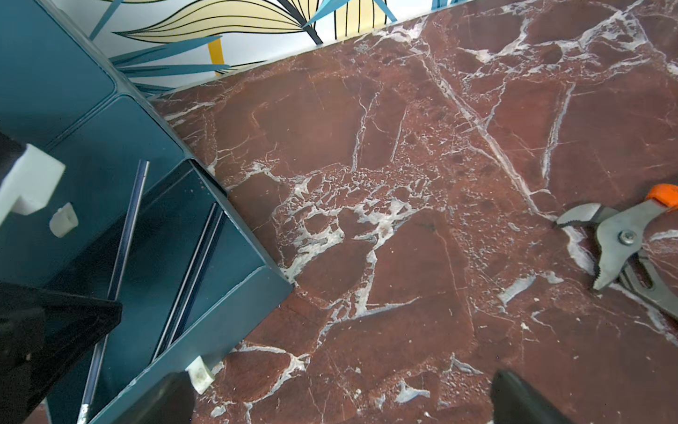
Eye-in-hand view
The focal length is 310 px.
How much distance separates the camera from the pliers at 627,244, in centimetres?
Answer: 23.3
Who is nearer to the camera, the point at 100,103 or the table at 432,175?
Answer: point at 100,103
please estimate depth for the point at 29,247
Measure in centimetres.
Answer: 24.0
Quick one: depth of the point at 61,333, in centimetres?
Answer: 20.3
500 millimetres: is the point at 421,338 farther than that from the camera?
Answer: no
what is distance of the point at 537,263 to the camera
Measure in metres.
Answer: 0.256
